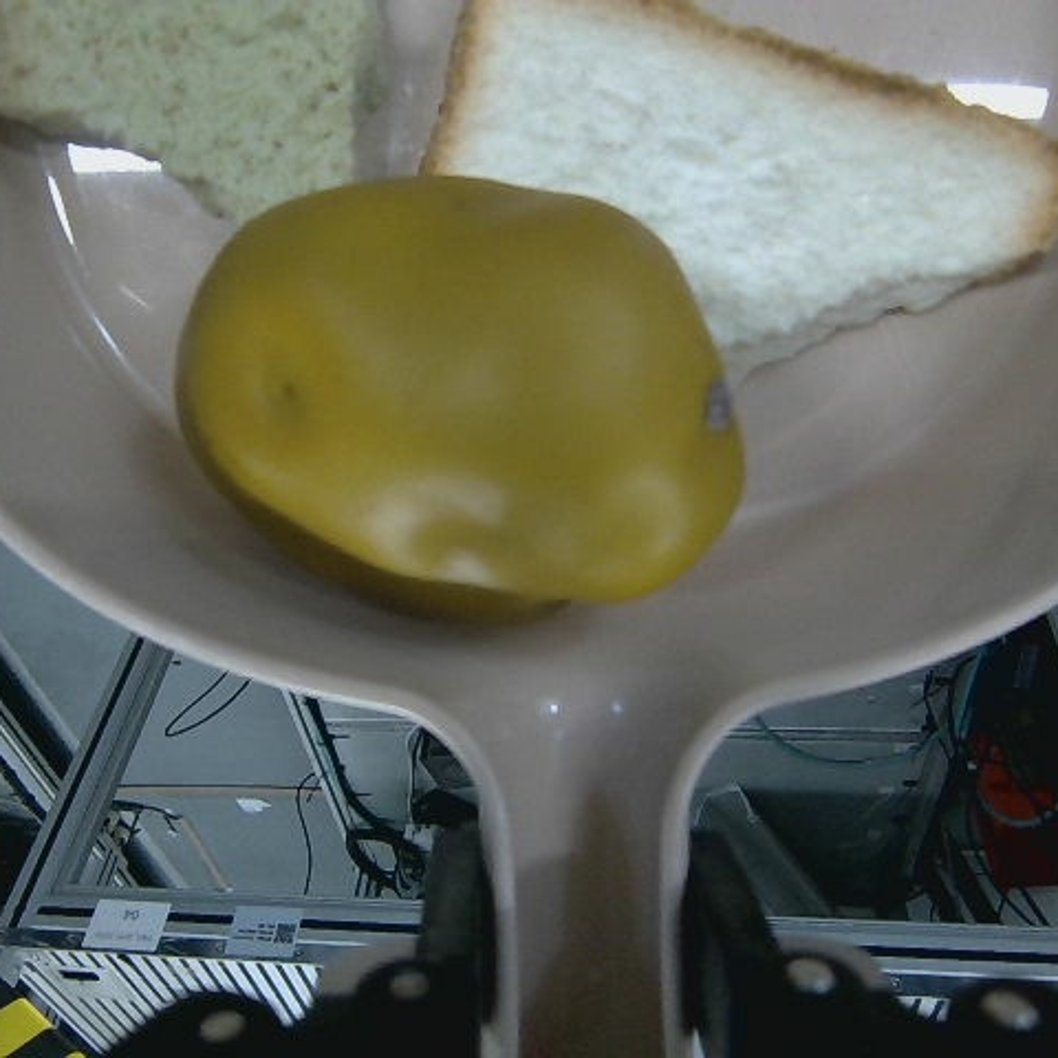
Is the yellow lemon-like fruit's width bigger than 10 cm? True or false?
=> False
